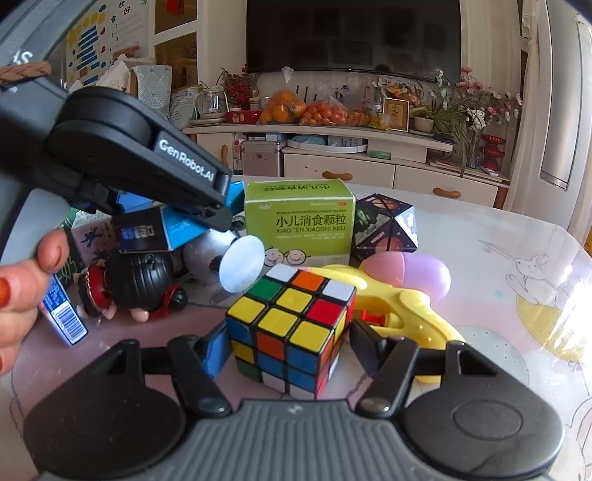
Q1. For this image, determine the depth of pixel (390, 109). Answer in m. Return JSON.
A1. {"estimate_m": 1.124}

Q2. Depth check: is pixel (394, 148) in front of pixel (215, 59) from the camera's point of view? Return JSON.
A2. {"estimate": true}

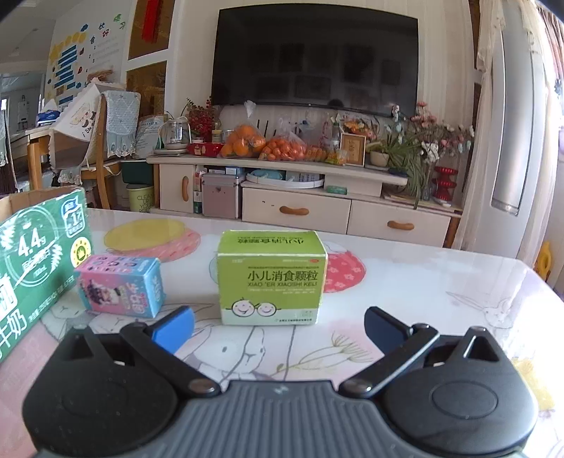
Q3. For this image, determine the depth of pixel (197, 35). Answer in m. Return JSON.
A3. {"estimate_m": 1.190}

